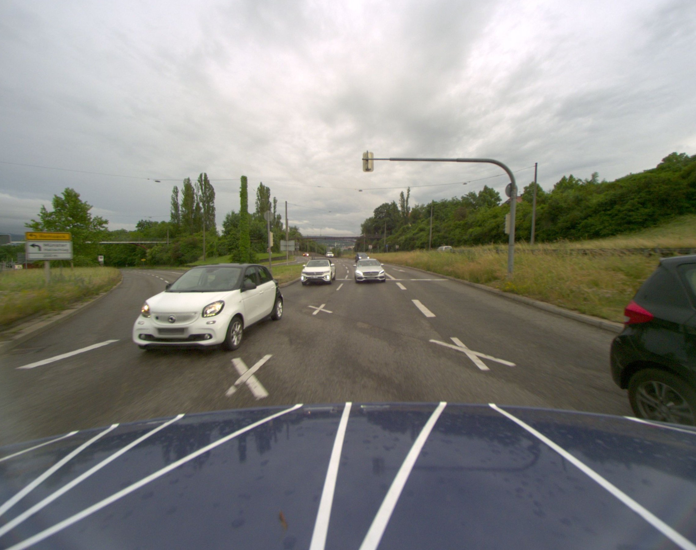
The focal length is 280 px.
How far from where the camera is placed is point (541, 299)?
29.1 ft

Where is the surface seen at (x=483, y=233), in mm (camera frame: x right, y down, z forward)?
(23999, -7392, 49117)

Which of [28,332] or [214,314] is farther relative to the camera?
[28,332]

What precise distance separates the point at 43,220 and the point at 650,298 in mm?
48522

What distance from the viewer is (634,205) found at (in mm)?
25941

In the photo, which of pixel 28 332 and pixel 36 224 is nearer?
pixel 28 332

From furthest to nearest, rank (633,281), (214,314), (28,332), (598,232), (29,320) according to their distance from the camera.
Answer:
(598,232)
(29,320)
(28,332)
(214,314)
(633,281)

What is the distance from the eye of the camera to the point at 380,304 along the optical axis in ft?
34.0

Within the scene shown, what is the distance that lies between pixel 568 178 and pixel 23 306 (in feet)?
260

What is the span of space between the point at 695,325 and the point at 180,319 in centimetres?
612

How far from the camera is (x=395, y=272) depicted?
25040mm

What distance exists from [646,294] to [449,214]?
8001cm

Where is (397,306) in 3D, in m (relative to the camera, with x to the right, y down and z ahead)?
(1.76, 1.09, 9.95)

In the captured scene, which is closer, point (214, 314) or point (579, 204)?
point (214, 314)

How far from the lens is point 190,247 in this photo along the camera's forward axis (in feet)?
215

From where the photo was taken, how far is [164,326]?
14.8 feet

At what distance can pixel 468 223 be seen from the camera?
58.4m

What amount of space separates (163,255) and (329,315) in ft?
274

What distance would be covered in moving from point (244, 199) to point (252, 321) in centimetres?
3256

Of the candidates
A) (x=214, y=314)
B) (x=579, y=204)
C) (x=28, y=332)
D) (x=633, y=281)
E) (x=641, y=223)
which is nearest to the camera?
(x=633, y=281)

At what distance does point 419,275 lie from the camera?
2145cm

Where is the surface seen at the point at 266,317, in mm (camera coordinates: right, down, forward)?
(-1865, 971, 6438)

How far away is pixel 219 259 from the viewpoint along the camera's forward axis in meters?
54.5
